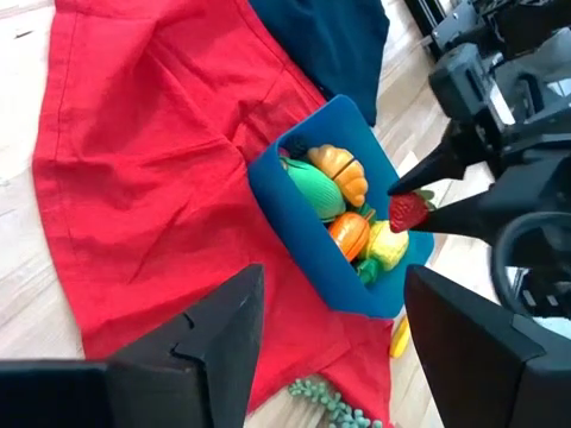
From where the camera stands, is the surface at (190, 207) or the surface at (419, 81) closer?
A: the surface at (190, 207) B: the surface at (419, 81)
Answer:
A: the surface at (190, 207)
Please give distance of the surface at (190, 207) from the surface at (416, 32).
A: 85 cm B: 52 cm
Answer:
B: 52 cm
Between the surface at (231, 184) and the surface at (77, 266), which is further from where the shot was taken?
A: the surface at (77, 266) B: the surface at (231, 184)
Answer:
B: the surface at (231, 184)
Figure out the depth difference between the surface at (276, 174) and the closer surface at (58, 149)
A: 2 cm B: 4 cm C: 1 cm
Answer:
B: 4 cm
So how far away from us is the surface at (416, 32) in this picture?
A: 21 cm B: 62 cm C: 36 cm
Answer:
B: 62 cm
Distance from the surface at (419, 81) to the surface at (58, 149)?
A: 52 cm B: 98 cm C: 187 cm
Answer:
A: 52 cm
